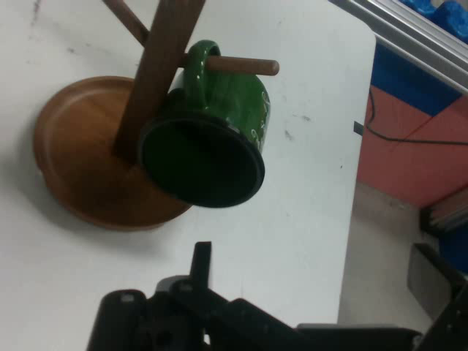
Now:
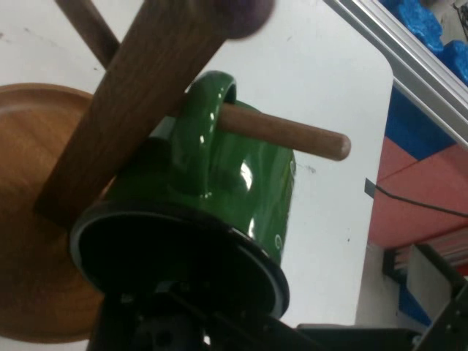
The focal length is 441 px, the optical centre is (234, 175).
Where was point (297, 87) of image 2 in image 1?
[290, 58]
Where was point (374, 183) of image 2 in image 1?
[362, 124]
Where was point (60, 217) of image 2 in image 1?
[128, 155]
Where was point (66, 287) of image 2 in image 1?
[138, 198]
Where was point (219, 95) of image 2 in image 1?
[205, 51]
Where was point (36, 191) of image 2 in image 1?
[111, 143]
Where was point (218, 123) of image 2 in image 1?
[206, 67]
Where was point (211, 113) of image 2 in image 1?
[201, 62]
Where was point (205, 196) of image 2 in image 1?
[205, 108]
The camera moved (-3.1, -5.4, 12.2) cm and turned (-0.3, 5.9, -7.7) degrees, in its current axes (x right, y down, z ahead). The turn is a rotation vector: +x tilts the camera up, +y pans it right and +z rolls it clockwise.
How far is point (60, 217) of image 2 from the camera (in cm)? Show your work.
In image 1: (128, 155)
Lens distortion: small
With the camera's turn undone = (128, 155) rotated by (0.3, -5.9, 7.7) degrees = (83, 134)
Parallax in y = 134 - 217 = -83 px
Pixels from centre = 134 - 175 = -41 px
Depth = (focal length × move down - pixels from centre × move ahead) / parallax = (441 × (-5.4) - (-41) × 12.2) / (-83) = (-2381.4 - (-500.2)) / (-83) = -1881.2 / (-83) = 22.7 cm
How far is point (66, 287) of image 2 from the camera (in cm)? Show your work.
In image 1: (138, 198)
Lens distortion: small
With the camera's turn undone = (138, 198) rotated by (0.3, -5.9, 7.7) degrees = (87, 180)
Parallax in y = 180 - 287 = -107 px
Pixels from centre = 180 - 175 = 5 px
Depth = (focal length × move down - pixels from centre × move ahead) / parallax = (441 × (-5.4) - 5 × 12.2) / (-107) = (-2381.4 - 61) / (-107) = -2442.4 / (-107) = 22.8 cm
